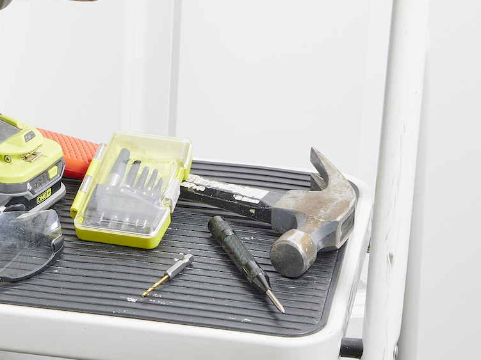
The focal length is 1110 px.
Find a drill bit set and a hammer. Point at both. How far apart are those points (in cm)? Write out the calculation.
Drill bit set: at (132, 190), depth ≈ 83.6 cm
Hammer: at (289, 213), depth ≈ 80.6 cm
Gap in the image plane ≈ 11.4 cm
Depth gap = 83.6 - 80.6 = 3.0 cm
Distance = sqrt(gap in the image plane^2 + depth gap^2) = sqrt(11.4^2 + 3.0^2) = 11.8 cm
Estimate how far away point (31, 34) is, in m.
1.090
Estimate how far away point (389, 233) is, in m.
0.699
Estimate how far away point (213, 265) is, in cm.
77.7
